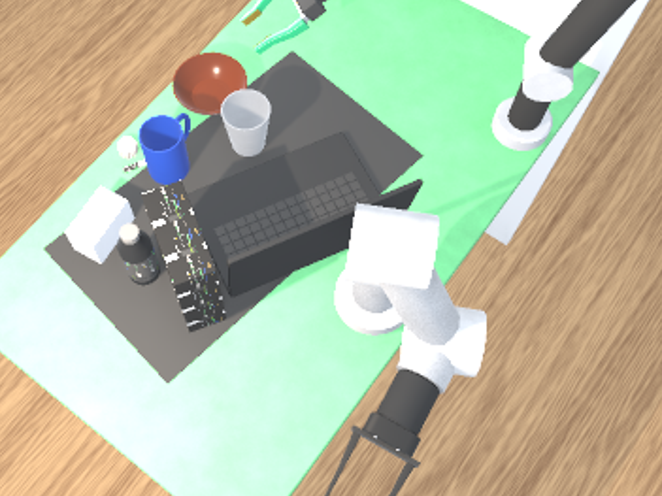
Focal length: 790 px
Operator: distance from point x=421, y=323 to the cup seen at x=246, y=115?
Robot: roughly 1.8 ft
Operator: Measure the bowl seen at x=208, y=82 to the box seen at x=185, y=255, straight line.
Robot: roughly 1.6 ft
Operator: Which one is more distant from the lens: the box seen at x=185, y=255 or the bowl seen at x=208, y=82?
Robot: the bowl
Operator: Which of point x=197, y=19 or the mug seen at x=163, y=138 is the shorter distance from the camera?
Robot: the mug seen at x=163, y=138
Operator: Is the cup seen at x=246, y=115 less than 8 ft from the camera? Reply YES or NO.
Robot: YES
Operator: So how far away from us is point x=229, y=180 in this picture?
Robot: roughly 4.5 ft
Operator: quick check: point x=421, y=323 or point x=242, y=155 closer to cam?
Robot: point x=421, y=323
